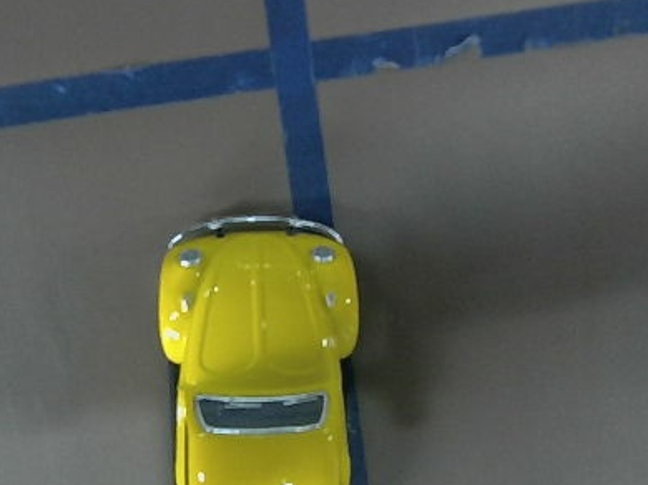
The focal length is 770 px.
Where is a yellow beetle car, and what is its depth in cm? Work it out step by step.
Position in the image: (256, 291)
Opposite edges: (175, 432), (346, 432)
Span in the image = 346 − 175 = 171 px
Physical span ≈ 3.6 cm
Depth = focal length × physical span / span in the image = 770 × 3.6 / 171 = 16.2 cm
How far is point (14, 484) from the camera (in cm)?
19.8
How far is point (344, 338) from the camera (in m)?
0.166
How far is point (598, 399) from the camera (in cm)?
19.5
